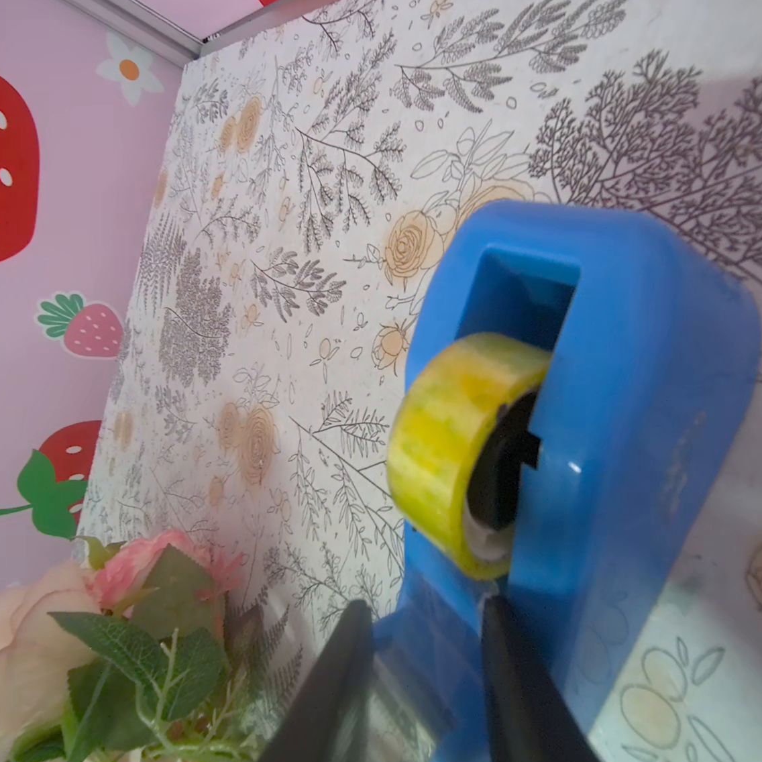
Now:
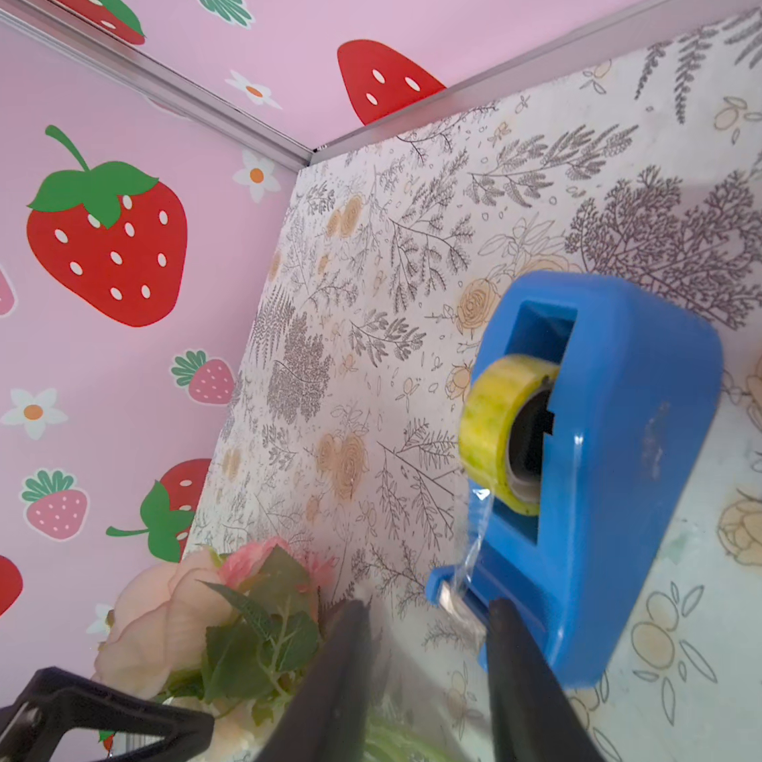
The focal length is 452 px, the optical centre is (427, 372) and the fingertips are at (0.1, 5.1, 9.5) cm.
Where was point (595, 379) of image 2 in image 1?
[605, 384]
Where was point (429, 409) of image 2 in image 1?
[352, 380]
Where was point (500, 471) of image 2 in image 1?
[456, 526]
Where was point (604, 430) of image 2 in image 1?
[616, 460]
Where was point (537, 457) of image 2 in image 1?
[511, 497]
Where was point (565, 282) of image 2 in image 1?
[556, 223]
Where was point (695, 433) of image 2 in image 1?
[719, 443]
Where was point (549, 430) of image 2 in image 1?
[531, 462]
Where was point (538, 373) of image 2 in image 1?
[516, 375]
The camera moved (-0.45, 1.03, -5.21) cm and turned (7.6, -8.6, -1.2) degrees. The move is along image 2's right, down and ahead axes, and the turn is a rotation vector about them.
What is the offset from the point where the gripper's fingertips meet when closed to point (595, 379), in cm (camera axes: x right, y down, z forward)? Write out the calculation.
In image 1: (605, 384)
Lens distortion: small
With the camera's turn undone = (605, 384) rotated by (-7.6, 8.6, 1.2) degrees = (691, 453)
Parallax in x = 691 - 595 = 96 px
Pixels from centre = 691 - 427 = 264 px
Depth = (focal length * move right - pixels from centre * move ahead) / parallax = (452 * (-0.45) - 264 * (-5.21)) / 96 = (-203.4 - (-1375.44)) / 96 = 1172.04 / 96 = 12.2 cm
Right of the camera = (x - centre x) * depth / focal length = (595 - 427) * 12.2 / 452 = 4.5 cm
Down from the camera = (y - centre y) * depth / focal length = (379 - 372) * 12.2 / 452 = 0.2 cm
Offset = (right, down, depth) - fingertips = (4.5, 0.2, 12.2) - (0.1, 5.1, 9.5) = (4.4, -4.9, 2.7) cm
Would closing now pinch that exact spot? no
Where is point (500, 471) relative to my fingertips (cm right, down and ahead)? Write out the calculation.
In image 1: (456, 526)
Lens distortion: small
With the camera's turn undone = (456, 526) rotated by (-7.6, 8.6, 1.2) degrees = (525, 602)
Parallax in y = 602 - 471 = 131 px
Pixels from centre = 602 - 372 = 230 px
Depth = (focal length * move down - pixels from centre * move ahead) / parallax = (452 * 1.03 - 230 * (-5.21)) / 131 = (465.56 - (-1198.3)) / 131 = 1663.86 / 131 = 12.7 cm
Right of the camera ~ 2.0 cm
Down from the camera ~ 2.6 cm
Offset = (right, down, depth) - fingertips = (2.0, 2.6, 12.7) - (0.1, 5.1, 9.5) = (1.9, -2.5, 3.2) cm
Would closing now pinch that exact spot? no
